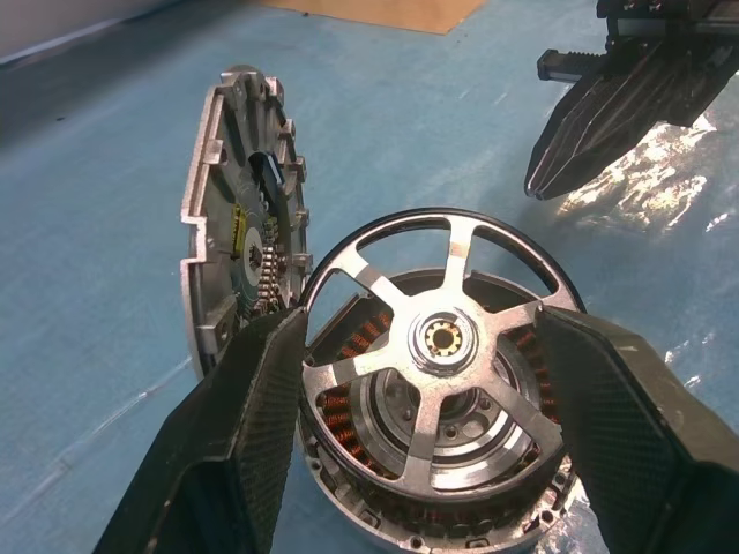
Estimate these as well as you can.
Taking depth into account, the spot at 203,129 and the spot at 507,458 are 0.11 m apart.
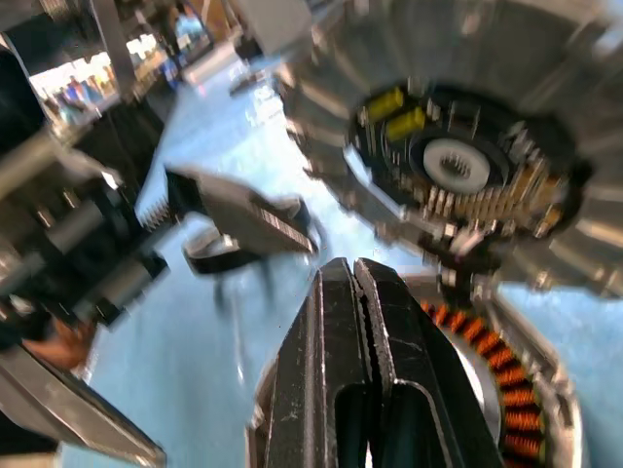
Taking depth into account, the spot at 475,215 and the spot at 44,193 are 0.14 m apart.
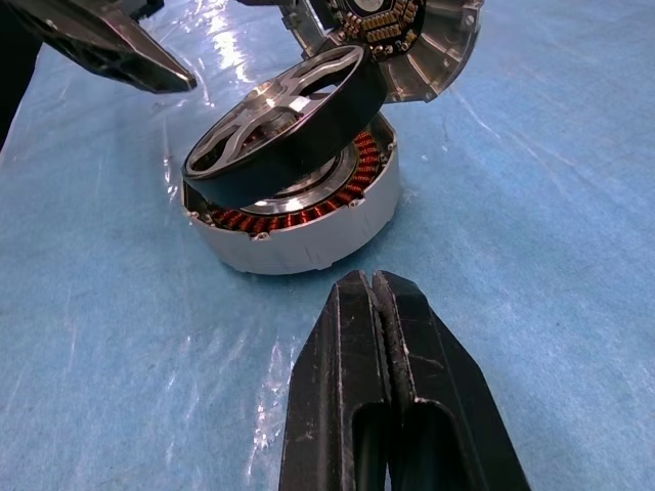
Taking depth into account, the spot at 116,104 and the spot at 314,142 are 0.25 m apart.
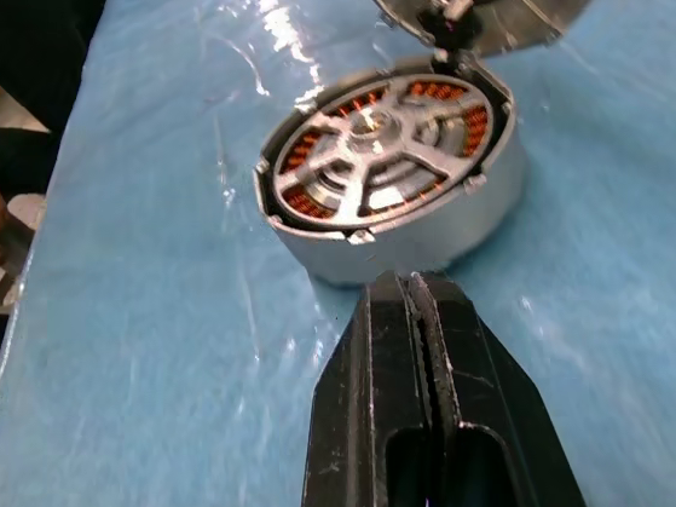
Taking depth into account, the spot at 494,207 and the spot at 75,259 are 0.19 m apart.
